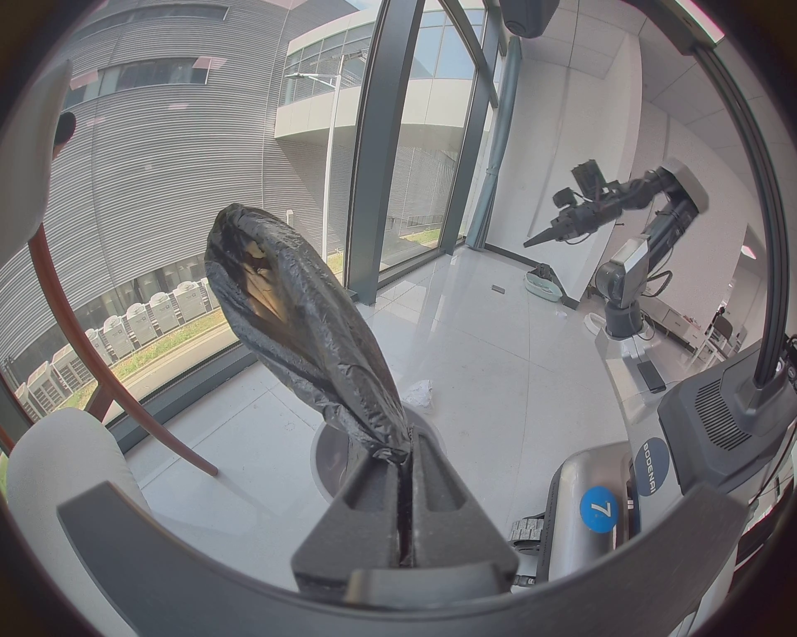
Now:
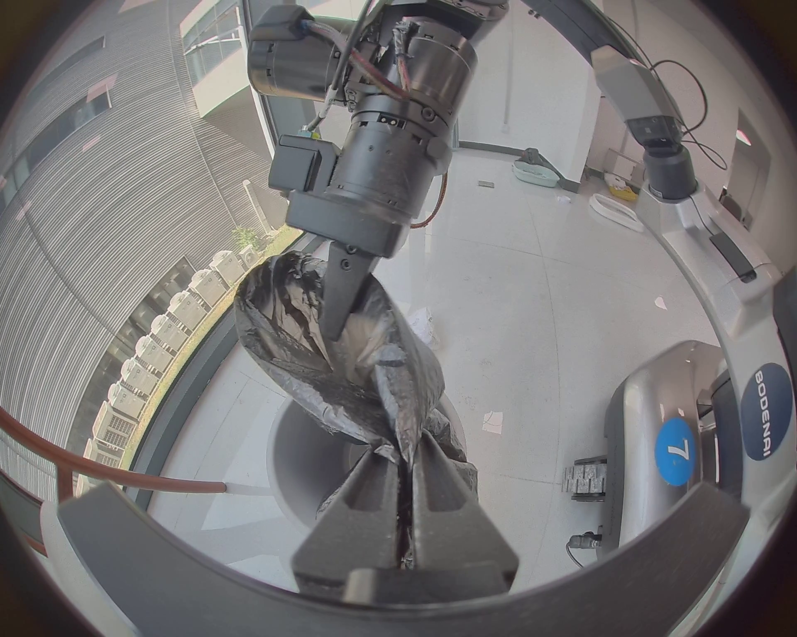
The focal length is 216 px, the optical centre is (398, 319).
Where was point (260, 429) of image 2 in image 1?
[268, 434]
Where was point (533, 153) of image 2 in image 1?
[545, 268]
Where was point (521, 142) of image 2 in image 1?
[538, 256]
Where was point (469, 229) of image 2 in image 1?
[475, 326]
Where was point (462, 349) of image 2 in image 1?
[448, 419]
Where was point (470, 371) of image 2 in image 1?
[451, 437]
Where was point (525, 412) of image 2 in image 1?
[488, 477]
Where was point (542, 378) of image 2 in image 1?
[507, 454]
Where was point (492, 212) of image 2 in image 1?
[497, 315]
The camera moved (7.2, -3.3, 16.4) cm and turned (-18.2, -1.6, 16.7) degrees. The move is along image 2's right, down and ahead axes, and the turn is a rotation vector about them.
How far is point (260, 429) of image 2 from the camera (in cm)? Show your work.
Same point in image 1: (268, 434)
Lens distortion: too large to triangulate
Depth by eye ≈ 43.9 cm
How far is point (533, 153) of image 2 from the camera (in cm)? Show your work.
Same point in image 1: (545, 268)
Lens distortion: too large to triangulate
Depth by eye ≈ 151.6 cm
